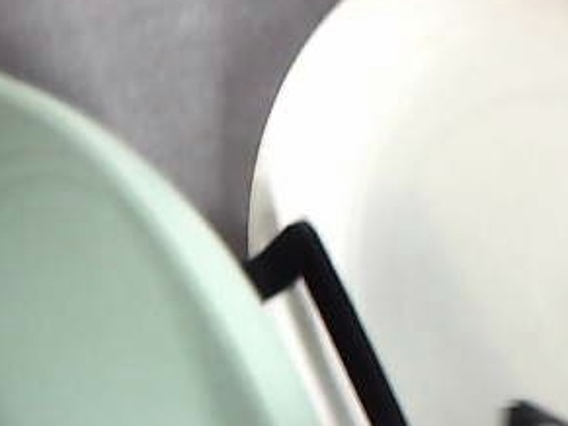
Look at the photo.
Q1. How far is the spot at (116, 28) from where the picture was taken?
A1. 36.4 centimetres

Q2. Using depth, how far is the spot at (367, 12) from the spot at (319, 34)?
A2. 1.8 centimetres

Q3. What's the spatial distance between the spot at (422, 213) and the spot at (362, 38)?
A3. 5.7 centimetres

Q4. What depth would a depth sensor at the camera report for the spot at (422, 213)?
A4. 27.9 centimetres

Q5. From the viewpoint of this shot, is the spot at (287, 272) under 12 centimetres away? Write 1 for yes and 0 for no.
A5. 0

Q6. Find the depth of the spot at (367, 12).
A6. 26.0 centimetres

